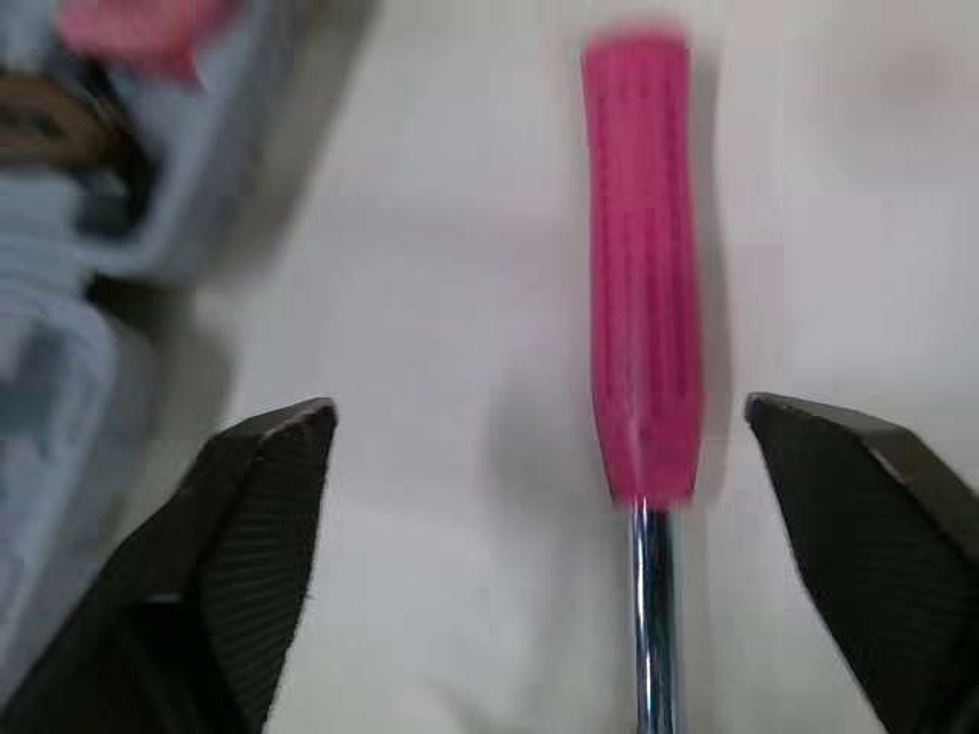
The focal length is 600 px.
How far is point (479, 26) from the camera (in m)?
0.15
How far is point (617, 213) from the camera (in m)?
0.13
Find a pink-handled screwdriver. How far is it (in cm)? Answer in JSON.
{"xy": [647, 373], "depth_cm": 11.7}
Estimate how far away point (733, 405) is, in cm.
12.1
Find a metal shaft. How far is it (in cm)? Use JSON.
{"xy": [658, 696], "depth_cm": 11.2}
